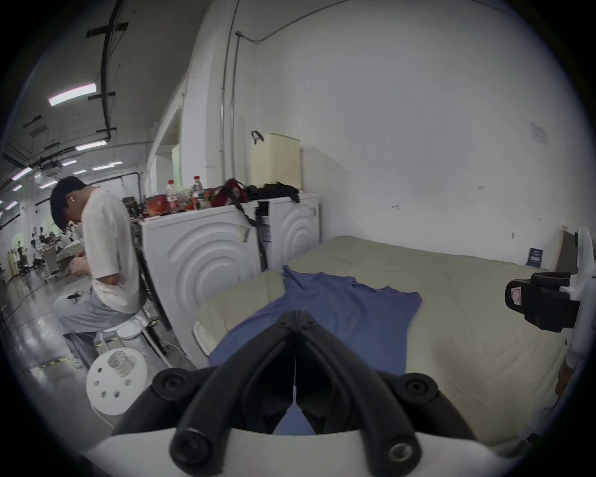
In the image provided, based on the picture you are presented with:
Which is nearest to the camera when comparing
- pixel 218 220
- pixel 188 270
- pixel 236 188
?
pixel 188 270

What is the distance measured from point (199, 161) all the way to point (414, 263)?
77.73 inches

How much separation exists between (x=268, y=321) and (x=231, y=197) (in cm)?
57.3

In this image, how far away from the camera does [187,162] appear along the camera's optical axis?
168.7 cm

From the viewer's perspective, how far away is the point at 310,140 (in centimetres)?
143.1

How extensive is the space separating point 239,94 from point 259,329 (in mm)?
2231

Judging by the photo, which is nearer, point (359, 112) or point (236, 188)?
point (236, 188)

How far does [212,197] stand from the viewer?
751 mm

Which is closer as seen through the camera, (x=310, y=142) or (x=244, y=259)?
(x=244, y=259)

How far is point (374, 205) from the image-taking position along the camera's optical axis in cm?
125.3

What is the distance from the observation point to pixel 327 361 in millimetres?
62

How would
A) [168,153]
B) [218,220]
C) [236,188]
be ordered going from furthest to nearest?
1. [168,153]
2. [236,188]
3. [218,220]

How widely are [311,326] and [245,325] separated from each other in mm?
442

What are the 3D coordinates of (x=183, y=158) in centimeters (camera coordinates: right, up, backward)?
(-143.2, 100.9, -174.4)

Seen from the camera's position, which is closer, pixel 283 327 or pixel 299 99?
pixel 283 327

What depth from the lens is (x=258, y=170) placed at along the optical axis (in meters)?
1.297

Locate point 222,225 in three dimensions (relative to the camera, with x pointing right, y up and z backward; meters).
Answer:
(-0.334, 0.058, -0.731)

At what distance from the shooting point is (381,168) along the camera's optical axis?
114.6 centimetres

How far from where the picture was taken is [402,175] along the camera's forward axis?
3.494 feet

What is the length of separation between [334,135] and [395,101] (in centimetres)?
59.0

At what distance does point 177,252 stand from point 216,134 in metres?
1.430

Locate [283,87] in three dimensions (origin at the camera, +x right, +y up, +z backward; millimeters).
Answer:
(-161, 1617, -1411)

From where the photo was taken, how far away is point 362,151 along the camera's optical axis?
3.917ft
